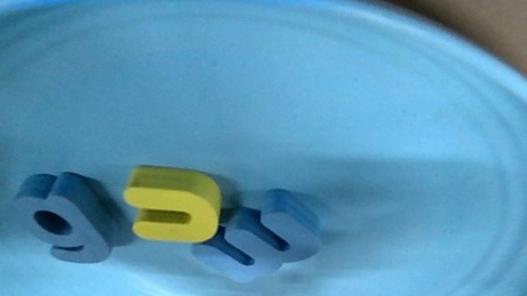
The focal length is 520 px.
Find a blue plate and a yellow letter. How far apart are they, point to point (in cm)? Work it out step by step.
Blue plate: pixel (463, 201), depth ≈ 14.2 cm
Yellow letter: pixel (177, 201), depth ≈ 13.4 cm
Offset across the image ≈ 7.7 cm
Depth offset = 14.2 - 13.4 = 0.8 cm
Straight-line distance = √(offset across the image² + depth offset²) = √(7.7² + 0.8²) = 7.7 cm
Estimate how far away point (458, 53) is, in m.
0.08
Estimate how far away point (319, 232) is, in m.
0.15
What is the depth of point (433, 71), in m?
0.10
